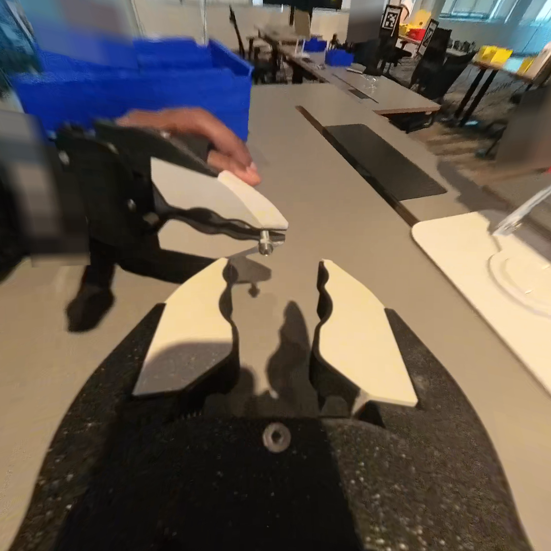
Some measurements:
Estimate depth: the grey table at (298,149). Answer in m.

Its depth is about 0.407 meters.

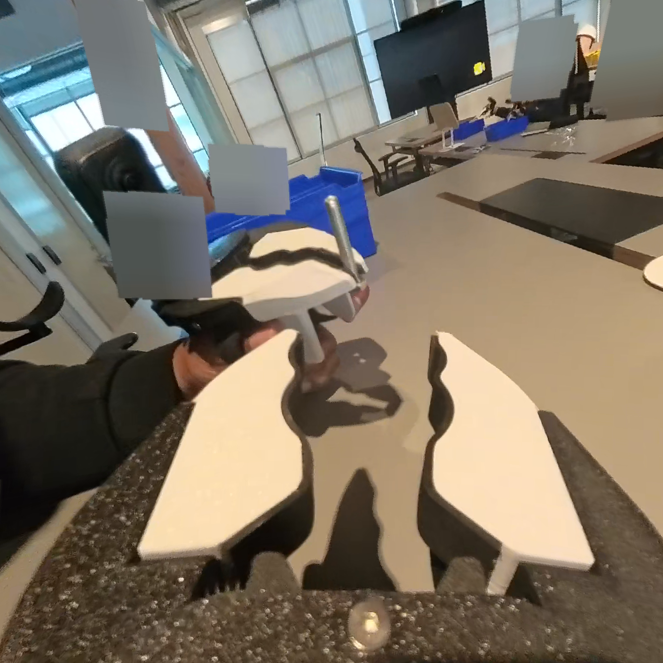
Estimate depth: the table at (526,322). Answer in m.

Its depth is about 0.276 meters.

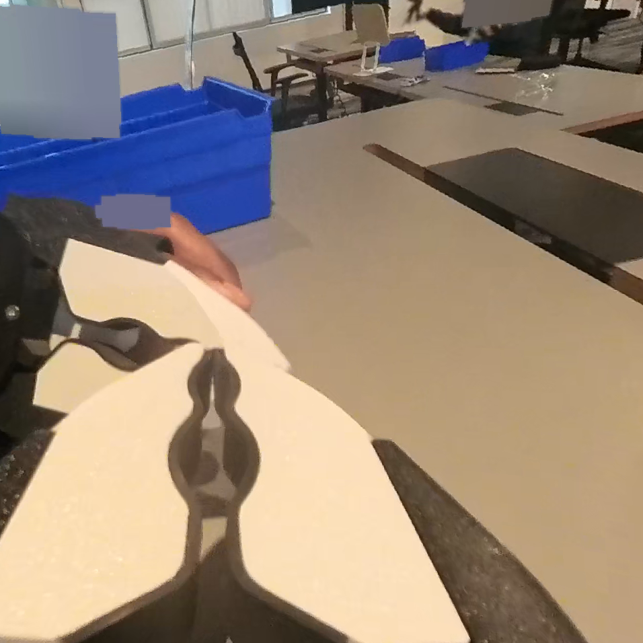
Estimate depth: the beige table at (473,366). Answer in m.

Its depth is about 0.317 meters.

